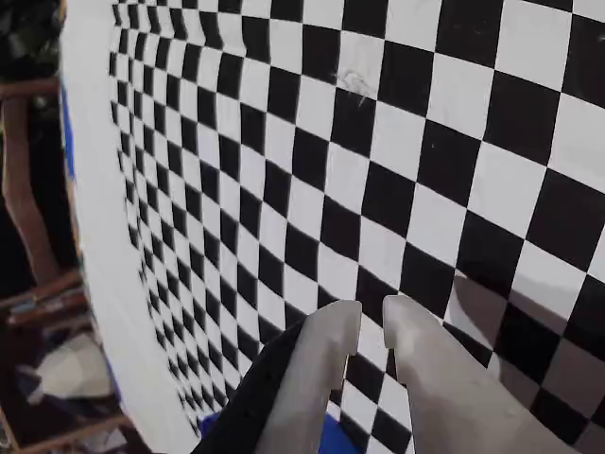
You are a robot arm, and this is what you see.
Query: Say which is nearer to the lens: pixel <22, 270> or pixel <463, 203>.
Result: pixel <463, 203>
Query: What's the camera depth reading for pixel <382, 50>, in centimeters?
Result: approximately 15.2 centimetres
Query: How far back from the lens is pixel <472, 202>, in centimeters?
Result: approximately 14.2 centimetres
